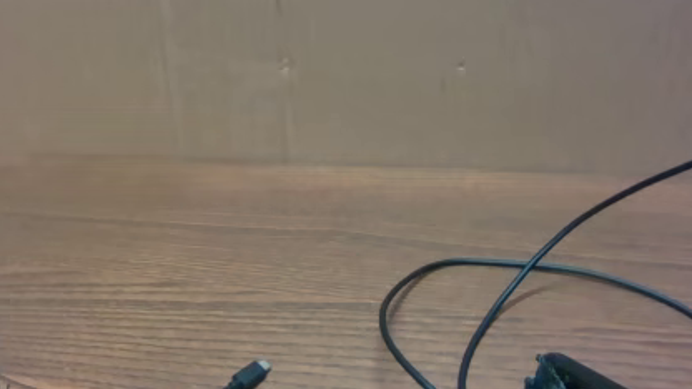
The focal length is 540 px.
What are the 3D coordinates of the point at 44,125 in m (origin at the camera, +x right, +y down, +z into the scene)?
(-0.410, -0.094, 0.684)

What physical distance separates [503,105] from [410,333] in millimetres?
306

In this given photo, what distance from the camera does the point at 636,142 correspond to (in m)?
0.587

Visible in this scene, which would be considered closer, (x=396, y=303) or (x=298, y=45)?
(x=396, y=303)

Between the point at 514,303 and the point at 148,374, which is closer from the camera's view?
the point at 148,374

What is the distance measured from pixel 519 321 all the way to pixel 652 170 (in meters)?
0.301

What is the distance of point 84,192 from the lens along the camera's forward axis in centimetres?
59.2

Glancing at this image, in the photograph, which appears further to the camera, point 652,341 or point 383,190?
point 383,190

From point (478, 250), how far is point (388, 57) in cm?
23.3

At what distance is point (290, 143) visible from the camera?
2.116ft

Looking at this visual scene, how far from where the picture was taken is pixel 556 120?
1.932ft

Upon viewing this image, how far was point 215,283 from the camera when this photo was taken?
17.03 inches

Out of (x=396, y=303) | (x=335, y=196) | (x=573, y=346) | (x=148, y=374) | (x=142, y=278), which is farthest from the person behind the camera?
(x=335, y=196)

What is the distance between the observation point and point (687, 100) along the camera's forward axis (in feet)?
1.849

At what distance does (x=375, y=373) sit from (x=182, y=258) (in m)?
0.208

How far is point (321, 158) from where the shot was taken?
25.42 inches

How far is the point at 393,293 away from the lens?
419mm

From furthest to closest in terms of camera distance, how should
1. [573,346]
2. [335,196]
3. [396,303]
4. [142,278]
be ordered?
[335,196] > [142,278] > [396,303] > [573,346]

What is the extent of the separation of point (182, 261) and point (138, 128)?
0.917ft

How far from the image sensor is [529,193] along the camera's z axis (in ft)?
1.864

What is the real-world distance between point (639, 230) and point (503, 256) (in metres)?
0.130

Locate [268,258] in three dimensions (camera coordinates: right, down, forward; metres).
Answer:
(-0.068, 0.055, 0.465)

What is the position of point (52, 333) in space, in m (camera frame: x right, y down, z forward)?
(-0.218, 0.104, 0.377)
